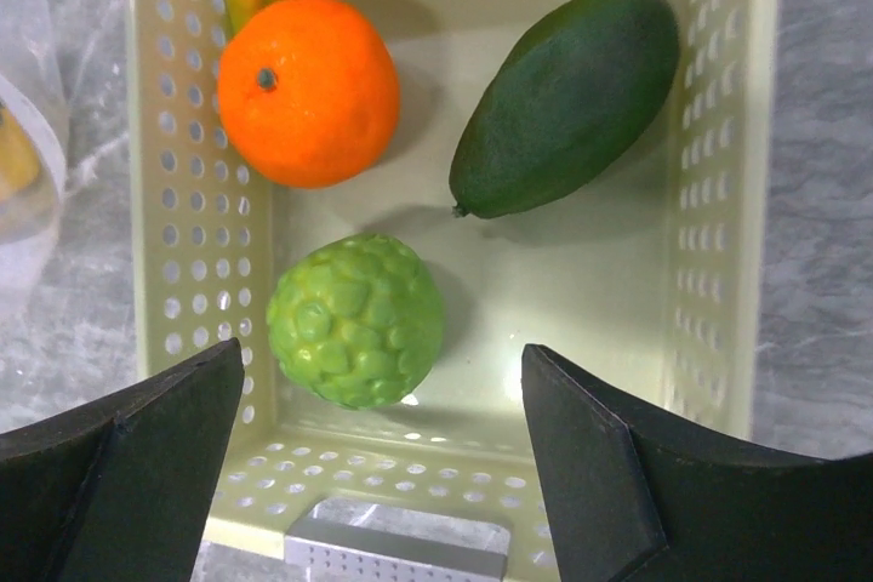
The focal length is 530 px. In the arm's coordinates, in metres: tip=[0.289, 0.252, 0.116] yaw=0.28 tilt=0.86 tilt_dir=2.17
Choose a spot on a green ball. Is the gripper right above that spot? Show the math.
Green ball: pixel (355, 306)
Where the gripper would land: (449, 322)
Error right in the image ≈ -0.025 m
Error up in the image ≈ 0.009 m
Image right, in the arm's axes = (cos(yaw), sin(yaw)) = (cos(0.28), sin(0.28)) = (0.961, 0.276)
Image up, in the arm's axes = (-sin(yaw), cos(yaw)) = (-0.276, 0.961)
Move = error right · image right + error up · image up = -0.025 · (0.961, 0.276) + 0.009 · (-0.276, 0.961) = (-0.027, 0.002) m
Goal = tip + move = (0.289, 0.252) + (-0.027, 0.002) = (0.262, 0.254) m
Length of the move = √((-0.027)² + 0.002²) = 0.027 m
Lined up (within 0.02 m)? 0.027 ≥ 0.02, so no
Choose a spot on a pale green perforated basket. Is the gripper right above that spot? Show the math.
Pale green perforated basket: pixel (612, 275)
Where the gripper would land: (449, 322)
Error right in the image ≈ 0.063 m
Error up in the image ≈ 0.018 m
Image right, in the arm's axes = (cos(yaw), sin(yaw)) = (cos(0.28), sin(0.28)) = (0.961, 0.276)
Image up, in the arm's axes = (-sin(yaw), cos(yaw)) = (-0.276, 0.961)
Move = error right · image right + error up · image up = 0.063 · (0.961, 0.276) + 0.018 · (-0.276, 0.961) = (0.056, 0.035) m
Goal = tip + move = (0.289, 0.252) + (0.056, 0.035) = (0.345, 0.287) m
Length of the move = √(0.056² + 0.035²) = 0.066 m
Lined up (within 0.02 m)? 0.066 ≥ 0.02, so no
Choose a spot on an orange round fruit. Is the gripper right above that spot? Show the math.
Orange round fruit: pixel (308, 84)
Where the gripper would land: (449, 322)
Error right in the image ≈ -0.042 m
Error up in the image ≈ 0.089 m
Image right, in the arm's axes = (cos(yaw), sin(yaw)) = (cos(0.28), sin(0.28)) = (0.961, 0.276)
Image up, in the arm's axes = (-sin(yaw), cos(yaw)) = (-0.276, 0.961)
Move = error right · image right + error up · image up = -0.042 · (0.961, 0.276) + 0.089 · (-0.276, 0.961) = (-0.065, 0.074) m
Goal = tip + move = (0.289, 0.252) + (-0.065, 0.074) = (0.224, 0.326) m
Length of the move = √((-0.065)² + 0.074²) = 0.098 m
Lined up (within 0.02 m)? 0.098 ≥ 0.02, so no
